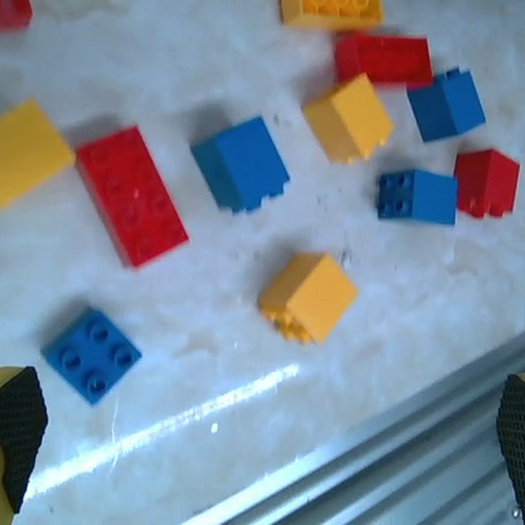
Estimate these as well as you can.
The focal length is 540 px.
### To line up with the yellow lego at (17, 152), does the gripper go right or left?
Left

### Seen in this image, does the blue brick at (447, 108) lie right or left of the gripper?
Right

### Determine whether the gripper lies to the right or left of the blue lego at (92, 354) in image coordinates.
Right

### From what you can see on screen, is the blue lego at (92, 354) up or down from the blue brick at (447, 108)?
Down

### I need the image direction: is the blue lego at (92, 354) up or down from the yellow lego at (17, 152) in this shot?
Down

